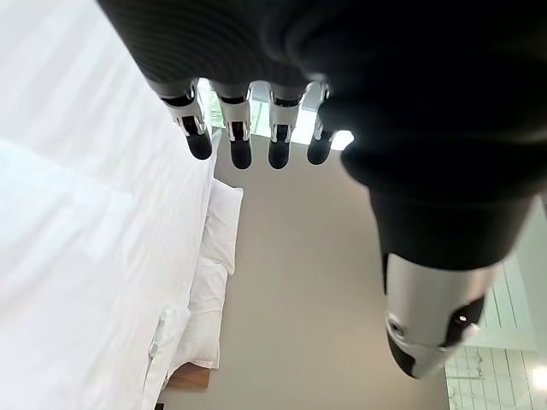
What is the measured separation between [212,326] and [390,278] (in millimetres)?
1407

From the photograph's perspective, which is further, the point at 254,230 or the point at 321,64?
the point at 254,230

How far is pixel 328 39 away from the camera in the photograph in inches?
2.44

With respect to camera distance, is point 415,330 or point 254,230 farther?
point 254,230

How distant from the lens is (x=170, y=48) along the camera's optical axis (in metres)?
0.087

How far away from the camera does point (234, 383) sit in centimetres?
143.1

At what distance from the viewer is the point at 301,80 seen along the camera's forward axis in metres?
0.102

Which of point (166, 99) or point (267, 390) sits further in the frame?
point (267, 390)

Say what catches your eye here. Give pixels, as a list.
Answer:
- duvet [78,238]

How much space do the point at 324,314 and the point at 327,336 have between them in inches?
4.92

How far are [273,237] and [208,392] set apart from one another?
90.2 cm

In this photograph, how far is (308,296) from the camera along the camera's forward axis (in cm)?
163.2

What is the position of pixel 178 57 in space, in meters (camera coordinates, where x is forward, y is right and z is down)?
(0.090, -0.034, -0.055)

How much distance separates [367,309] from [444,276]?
5.739ft

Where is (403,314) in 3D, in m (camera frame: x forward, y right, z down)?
(0.118, 0.055, 0.042)

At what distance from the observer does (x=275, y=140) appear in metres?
0.187

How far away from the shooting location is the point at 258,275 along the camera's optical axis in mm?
1606

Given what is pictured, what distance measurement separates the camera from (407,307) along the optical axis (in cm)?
11.4
